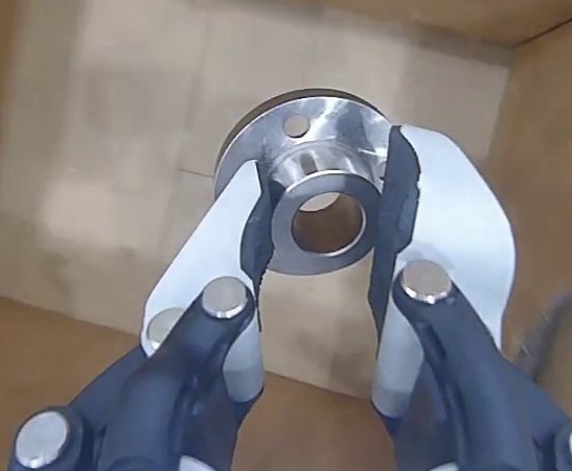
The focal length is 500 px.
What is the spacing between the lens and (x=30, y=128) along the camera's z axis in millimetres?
313

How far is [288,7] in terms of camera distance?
268mm

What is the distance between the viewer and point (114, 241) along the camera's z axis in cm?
32.0

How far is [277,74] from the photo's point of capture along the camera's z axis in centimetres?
27.9

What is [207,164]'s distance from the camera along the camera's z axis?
0.980 feet

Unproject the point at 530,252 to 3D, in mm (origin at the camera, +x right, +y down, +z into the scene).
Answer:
(87, 7, 175)

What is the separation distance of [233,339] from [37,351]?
25.0cm

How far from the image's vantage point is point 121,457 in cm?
6.8

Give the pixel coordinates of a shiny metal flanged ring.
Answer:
(310,164)

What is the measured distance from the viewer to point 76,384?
0.28m

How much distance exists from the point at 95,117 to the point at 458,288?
0.27 m

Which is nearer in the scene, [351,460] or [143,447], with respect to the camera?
[143,447]

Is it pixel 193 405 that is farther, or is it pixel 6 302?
pixel 6 302

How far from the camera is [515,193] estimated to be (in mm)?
208

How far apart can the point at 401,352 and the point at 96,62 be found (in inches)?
10.88

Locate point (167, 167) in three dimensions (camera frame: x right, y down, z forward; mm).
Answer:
(-72, -40, 303)

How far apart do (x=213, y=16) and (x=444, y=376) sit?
25.6 centimetres

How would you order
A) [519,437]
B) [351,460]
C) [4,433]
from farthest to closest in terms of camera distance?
[351,460]
[4,433]
[519,437]
